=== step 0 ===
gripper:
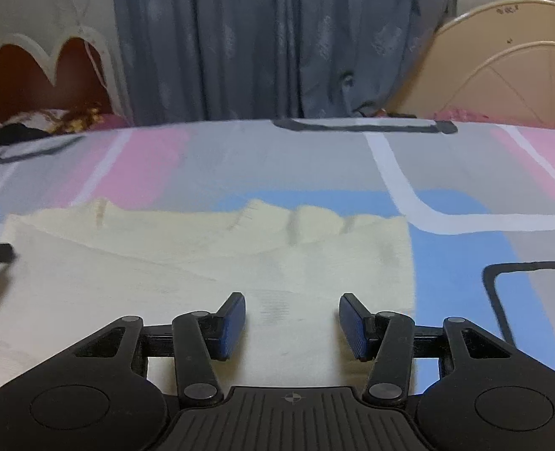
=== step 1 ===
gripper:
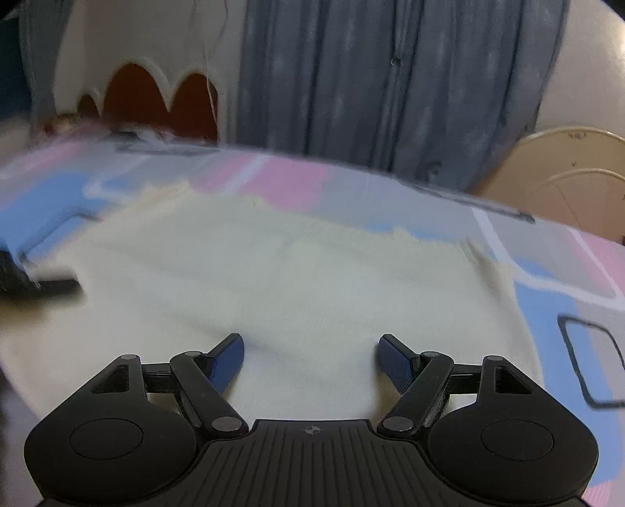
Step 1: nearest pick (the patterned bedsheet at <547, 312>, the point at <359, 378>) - The point at <359, 378>
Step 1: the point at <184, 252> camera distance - 9 inches
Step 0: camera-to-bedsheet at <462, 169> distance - 11 inches
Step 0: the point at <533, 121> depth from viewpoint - 41 inches
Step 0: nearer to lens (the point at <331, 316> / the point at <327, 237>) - The point at <331, 316>
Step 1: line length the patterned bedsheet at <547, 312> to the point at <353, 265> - 8 inches
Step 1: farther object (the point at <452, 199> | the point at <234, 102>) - The point at <234, 102>
